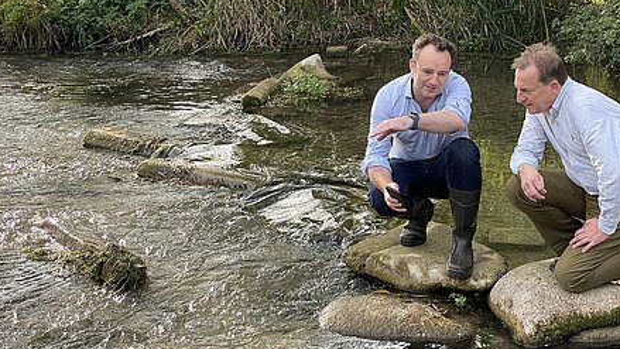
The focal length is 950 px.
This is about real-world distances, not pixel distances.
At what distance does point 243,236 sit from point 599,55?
6.01 m

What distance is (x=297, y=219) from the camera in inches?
246

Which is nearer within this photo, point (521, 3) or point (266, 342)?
point (266, 342)

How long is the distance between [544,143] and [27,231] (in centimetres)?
336

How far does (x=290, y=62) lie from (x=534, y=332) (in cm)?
950

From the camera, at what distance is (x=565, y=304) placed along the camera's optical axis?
430 cm

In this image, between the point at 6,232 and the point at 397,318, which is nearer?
the point at 397,318

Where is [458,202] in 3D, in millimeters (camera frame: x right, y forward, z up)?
(771, 4897, -147)

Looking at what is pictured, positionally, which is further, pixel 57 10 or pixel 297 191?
pixel 57 10

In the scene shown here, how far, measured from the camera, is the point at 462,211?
4.88 metres

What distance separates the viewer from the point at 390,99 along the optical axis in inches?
191

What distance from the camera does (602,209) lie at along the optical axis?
4136 mm

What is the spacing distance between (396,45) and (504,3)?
1.77 m

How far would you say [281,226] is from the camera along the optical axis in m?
6.13

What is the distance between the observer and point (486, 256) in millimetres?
5103

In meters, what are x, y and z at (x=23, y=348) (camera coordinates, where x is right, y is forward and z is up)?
(-1.32, 4.42, -0.80)

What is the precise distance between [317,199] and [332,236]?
780mm

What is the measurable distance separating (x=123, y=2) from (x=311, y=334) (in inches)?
494

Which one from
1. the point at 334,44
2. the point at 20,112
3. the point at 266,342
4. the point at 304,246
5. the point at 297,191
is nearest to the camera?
the point at 266,342

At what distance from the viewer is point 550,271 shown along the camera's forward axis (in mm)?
4570

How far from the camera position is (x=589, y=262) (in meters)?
4.29

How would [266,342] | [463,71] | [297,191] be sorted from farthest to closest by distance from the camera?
[463,71], [297,191], [266,342]

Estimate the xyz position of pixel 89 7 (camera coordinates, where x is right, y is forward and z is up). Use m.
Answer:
(-3.63, 15.83, 2.75)
